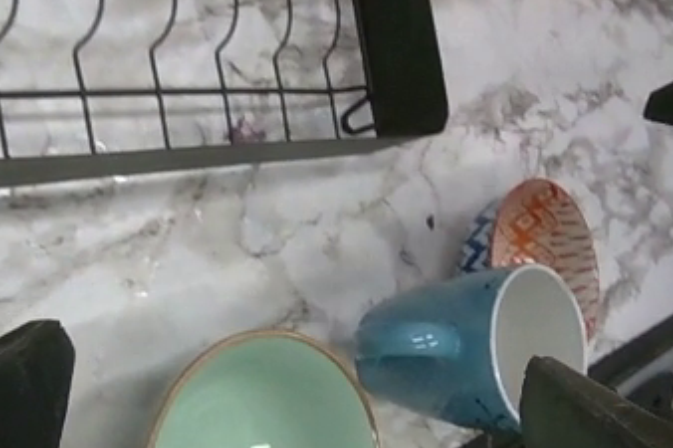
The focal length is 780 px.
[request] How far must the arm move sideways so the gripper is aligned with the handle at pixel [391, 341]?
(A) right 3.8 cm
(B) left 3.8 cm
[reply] A
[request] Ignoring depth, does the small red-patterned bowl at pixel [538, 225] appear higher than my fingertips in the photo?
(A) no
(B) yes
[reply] B
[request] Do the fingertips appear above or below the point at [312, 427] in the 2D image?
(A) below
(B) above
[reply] B
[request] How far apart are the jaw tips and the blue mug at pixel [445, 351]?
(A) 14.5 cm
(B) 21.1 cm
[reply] B
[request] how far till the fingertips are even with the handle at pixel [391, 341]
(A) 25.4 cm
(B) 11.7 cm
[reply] B
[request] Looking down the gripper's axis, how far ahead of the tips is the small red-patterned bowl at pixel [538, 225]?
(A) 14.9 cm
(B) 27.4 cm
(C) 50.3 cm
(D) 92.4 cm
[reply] B
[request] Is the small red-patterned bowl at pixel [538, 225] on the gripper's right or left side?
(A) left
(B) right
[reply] B
